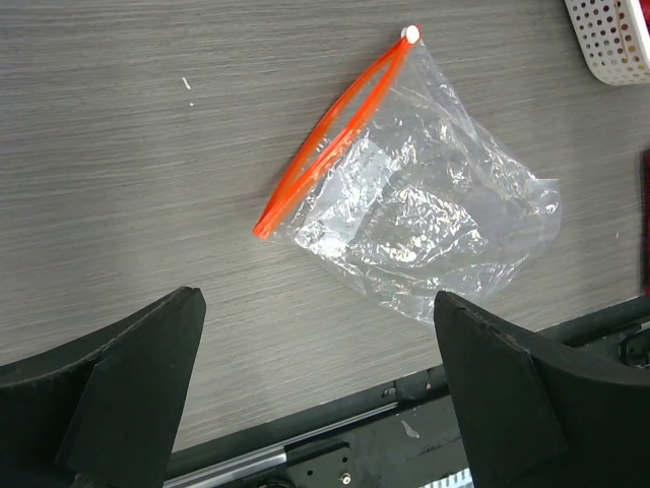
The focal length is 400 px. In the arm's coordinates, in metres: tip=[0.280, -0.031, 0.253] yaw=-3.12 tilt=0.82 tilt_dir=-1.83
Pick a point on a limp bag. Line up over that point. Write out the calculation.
Limp bag: at (411, 202)
Spot straight below the gripper: (246, 242)
Offset right in the image: about 0.174 m
Offset up in the image: about 0.038 m
Image right, in the arm's axes = (cos(yaw), sin(yaw)) = (cos(-3.12), sin(-3.12)) = (-1.000, -0.022)
Image up, in the arm's axes = (-sin(yaw), cos(yaw)) = (0.022, -1.000)
Move = offset right * image right + offset up * image up = 0.174 * (-1.000, -0.022) + 0.038 * (0.022, -1.000) = (-0.173, -0.042) m
Target = tip + move = (0.280, -0.031) + (-0.173, -0.042) = (0.107, -0.073) m
Distance to move = sqrt((-0.173)^2 + (-0.042)^2) = 0.178 m
Already lined up (within 0.02 m)? 0.178 >= 0.02, so no
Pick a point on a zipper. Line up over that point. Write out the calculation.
Zipper: at (295, 185)
Spot straight below the gripper: (246, 242)
Offset right in the image: about 0.034 m
Offset up in the image: about 0.051 m
Image right, in the arm's axes = (cos(yaw), sin(yaw)) = (cos(-3.12), sin(-3.12)) = (-1.000, -0.022)
Image up, in the arm's axes = (-sin(yaw), cos(yaw)) = (0.022, -1.000)
Move = offset right * image right + offset up * image up = 0.034 * (-1.000, -0.022) + 0.051 * (0.022, -1.000) = (-0.033, -0.052) m
Target = tip + move = (0.280, -0.031) + (-0.033, -0.052) = (0.247, -0.083) m
Distance to move = sqrt((-0.033)^2 + (-0.052)^2) = 0.062 m
Already lined up (within 0.02 m)? 0.062 >= 0.02, so no
